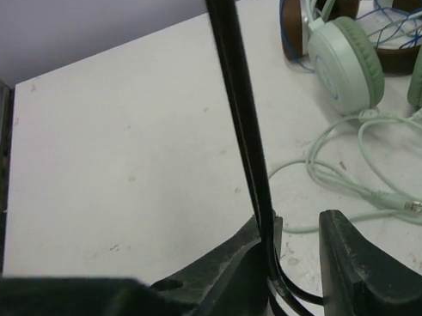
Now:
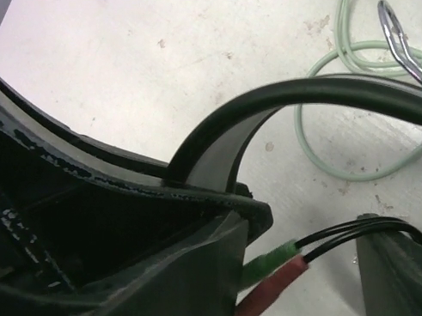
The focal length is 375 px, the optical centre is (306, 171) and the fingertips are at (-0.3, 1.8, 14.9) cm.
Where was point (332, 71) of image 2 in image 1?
[297, 168]
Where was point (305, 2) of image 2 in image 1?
[301, 129]
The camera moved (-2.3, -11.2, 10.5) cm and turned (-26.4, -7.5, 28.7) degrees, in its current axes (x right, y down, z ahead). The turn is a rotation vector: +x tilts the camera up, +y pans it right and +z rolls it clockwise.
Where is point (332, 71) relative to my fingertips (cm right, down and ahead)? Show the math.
Same point in image 1: (297, 168)
Lens distortion: small
With the camera's turn undone = (297, 168) rotated by (26.4, 7.5, -28.7) degrees = (300, -19)
Shift in y = -19 - 71 = -90 px
Pixels from centre = -19 - 171 = -190 px
Depth = (focal length × move down - pixels from centre × move ahead) / shift = (375 × (-11.2) - (-190) × 10.5) / (-90) = (-4200 - (-1995)) / (-90) = -2205 / (-90) = 24.5 cm
Right of the camera = (x - centre x) × depth / focal length = (332 - 306) × 24.5 / 375 = 1.7 cm
Down from the camera = (y - centre y) × depth / focal length = (71 - 171) × 24.5 / 375 = -6.5 cm
Offset = (right, down, depth) - fingertips = (1.7, -6.5, 24.5) - (-0.3, 1.8, 14.9) = (2.0, -8.3, 9.6) cm
Is that point where the fingertips would close? no
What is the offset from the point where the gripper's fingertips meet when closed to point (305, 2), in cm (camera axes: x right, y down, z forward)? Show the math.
Same point in image 1: (301, 129)
Lens distortion: small
With the camera's turn undone = (301, 129) rotated by (26.4, 7.5, -28.7) degrees = (281, -66)
Shift in y = -66 - 2 = -68 px
Pixels from centre = -66 - 171 = -237 px
Depth = (focal length × move down - pixels from centre × move ahead) / shift = (375 × (-11.2) - (-237) × 10.5) / (-68) = (-4200 - (-2488.5)) / (-68) = -1711.5 / (-68) = 25.2 cm
Right of the camera ≈ -0.1 cm
Down from the camera ≈ -11.5 cm
Offset = (right, down, depth) - fingertips = (-0.1, -11.5, 25.2) - (-0.3, 1.8, 14.9) = (0.2, -13.3, 10.3) cm
Is that point where the fingertips would close? no
